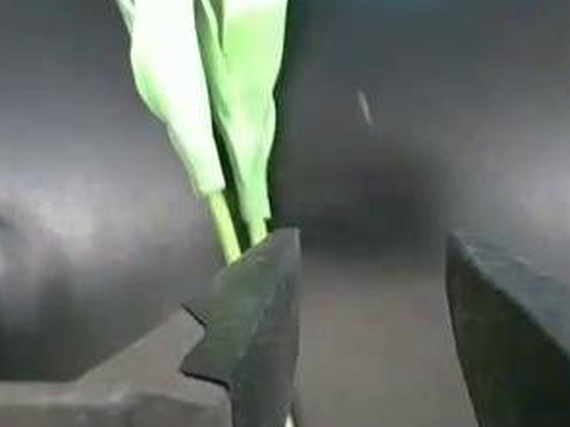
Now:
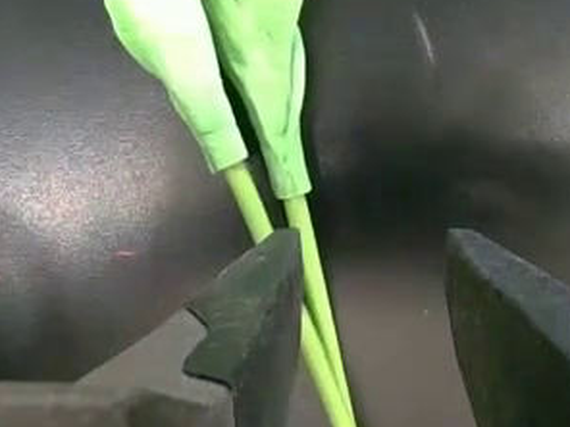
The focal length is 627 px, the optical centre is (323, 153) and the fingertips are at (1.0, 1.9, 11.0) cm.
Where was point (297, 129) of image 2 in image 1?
[264, 169]
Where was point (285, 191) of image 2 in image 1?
[251, 215]
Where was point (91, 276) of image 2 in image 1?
[88, 270]
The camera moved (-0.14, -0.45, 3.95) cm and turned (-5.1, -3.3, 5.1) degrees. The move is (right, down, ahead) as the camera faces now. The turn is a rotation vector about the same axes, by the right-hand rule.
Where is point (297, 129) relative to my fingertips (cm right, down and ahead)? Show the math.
Match in image 1: (264, 169)
Lens distortion: small
Without the rotation = (264, 169) rotated by (5.1, 3.3, -5.1) degrees = (299, 117)
Parallax in y = 117 - 129 = -12 px
Pixels from centre = 117 - 153 = -36 px
Depth = (focal length * move down - pixels from centre * move ahead) / parallax = (627 * (-0.45) - (-36) * 3.95) / (-12) = (-282.15 - (-142.2)) / (-12) = -139.95 / (-12) = 11.7 cm
Right of the camera = (x - centre x) * depth / focal length = (297 - 323) * 11.7 / 627 = -0.5 cm
Down from the camera = (y - centre y) * depth / focal length = (129 - 153) * 11.7 / 627 = -0.4 cm
Offset = (right, down, depth) - fingertips = (-0.5, -0.4, 11.7) - (1.0, 1.9, 11.0) = (-1.5, -2.3, 0.7) cm
Between the fingers? no
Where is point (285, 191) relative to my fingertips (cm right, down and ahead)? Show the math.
Match in image 1: (251, 215)
Lens distortion: small
Without the rotation = (251, 215) rotated by (5.1, 3.3, -5.1) degrees = (291, 163)
Parallax in y = 163 - 191 = -28 px
Pixels from centre = 163 - 153 = 10 px
Depth = (focal length * move down - pixels from centre * move ahead) / parallax = (627 * (-0.45) - 10 * 3.95) / (-28) = (-282.15 - 39.5) / (-28) = -321.65 / (-28) = 11.5 cm
Right of the camera = (x - centre x) * depth / focal length = (285 - 323) * 11.5 / 627 = -0.7 cm
Down from the camera = (y - centre y) * depth / focal length = (191 - 153) * 11.5 / 627 = 0.7 cm
Offset = (right, down, depth) - fingertips = (-0.7, 0.7, 11.5) - (1.0, 1.9, 11.0) = (-1.7, -1.2, 0.5) cm
Between the fingers? maybe
